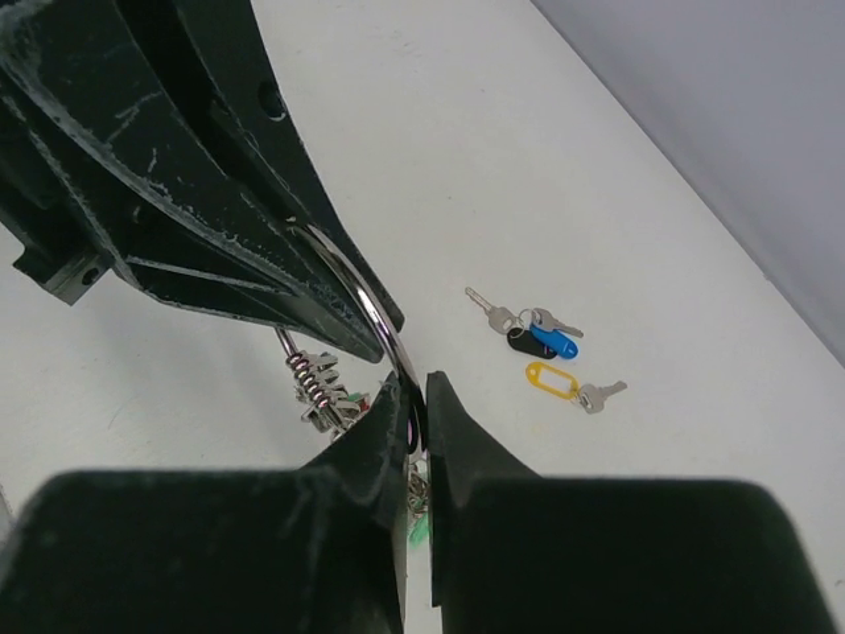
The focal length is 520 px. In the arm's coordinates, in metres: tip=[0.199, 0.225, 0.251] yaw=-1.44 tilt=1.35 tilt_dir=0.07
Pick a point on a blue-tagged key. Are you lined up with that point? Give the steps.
Blue-tagged key: at (556, 340)
Going straight down, the gripper lands at: (330, 493)
Offset right in the picture ≈ 0.188 m
Offset up in the picture ≈ 0.138 m
Picture right, in the arm's axes = (cos(yaw), sin(yaw)) = (cos(-1.44), sin(-1.44)) = (0.130, -0.991)
Picture up, in the arm's axes = (-sin(yaw), cos(yaw)) = (0.991, 0.130)
Move = offset right × picture right + offset up × picture up = 0.188 × (0.130, -0.991) + 0.138 × (0.991, 0.130) = (0.161, -0.168) m
Goal = tip + move = (0.199, 0.225) + (0.161, -0.168) = (0.360, 0.057) m
Distance to move = √(0.161² + (-0.168)²) = 0.233 m
Lined up (within 0.02 m)? 0.233 ≥ 0.02, so no
